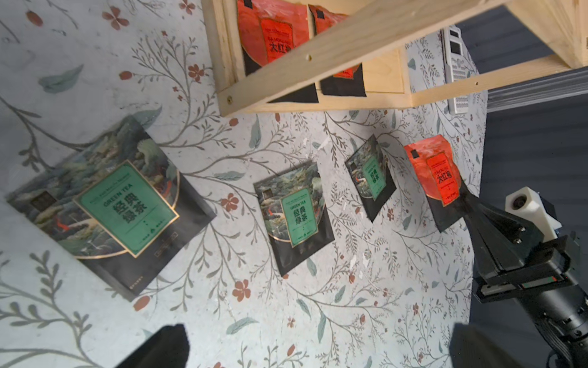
The distance from the camera to point (x=32, y=220) comes out to 0.172 m.
From the viewpoint of this photo, point (x=199, y=236) is 0.233 m away.
The distance from the camera to point (x=4, y=228) comes out to 0.166 m.
